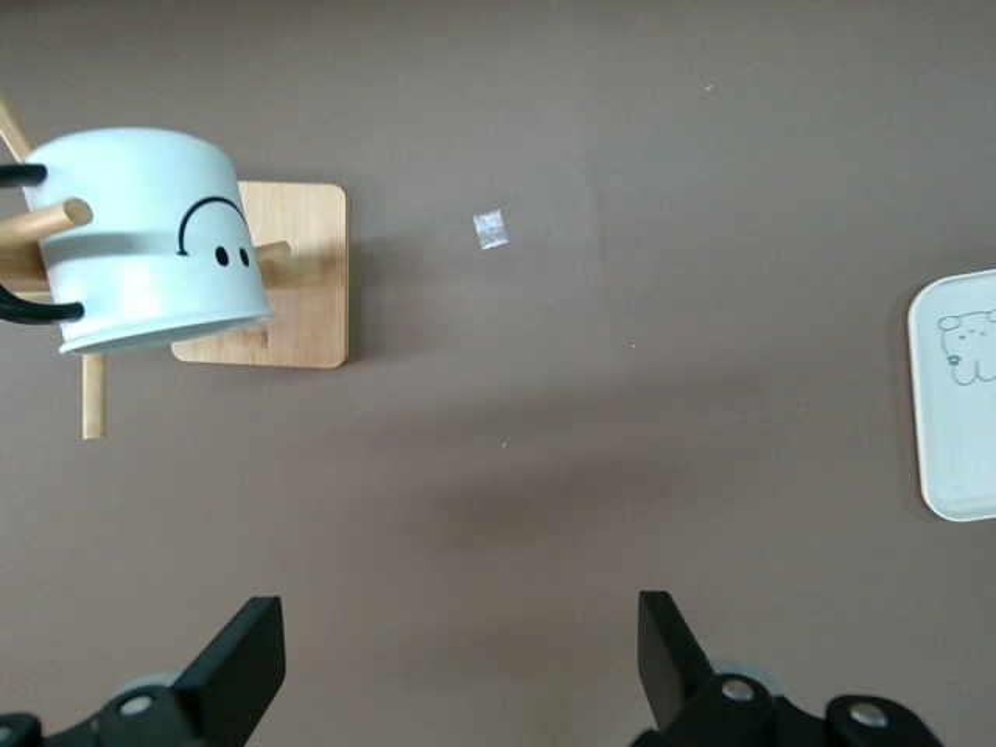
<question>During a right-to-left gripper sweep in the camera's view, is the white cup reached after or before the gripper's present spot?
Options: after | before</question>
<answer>after</answer>
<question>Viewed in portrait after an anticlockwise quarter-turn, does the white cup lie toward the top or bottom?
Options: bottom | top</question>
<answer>bottom</answer>
